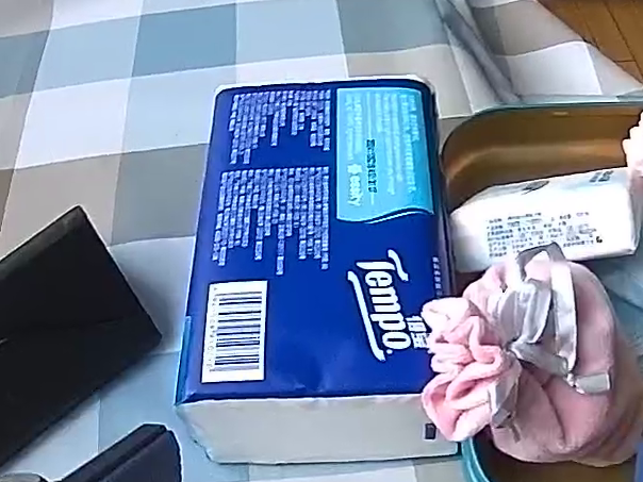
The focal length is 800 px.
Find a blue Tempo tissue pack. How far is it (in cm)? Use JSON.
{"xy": [312, 261], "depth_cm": 27.6}
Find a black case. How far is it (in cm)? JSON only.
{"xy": [14, 325], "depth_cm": 27.9}
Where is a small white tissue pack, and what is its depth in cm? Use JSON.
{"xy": [551, 218], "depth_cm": 29.5}
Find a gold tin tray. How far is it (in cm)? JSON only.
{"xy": [493, 138], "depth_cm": 37.2}
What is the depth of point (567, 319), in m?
0.252
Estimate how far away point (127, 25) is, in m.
0.454
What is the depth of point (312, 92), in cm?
33.1
